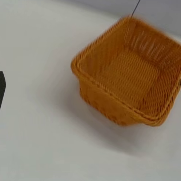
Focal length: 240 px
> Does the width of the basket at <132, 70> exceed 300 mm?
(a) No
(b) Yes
a
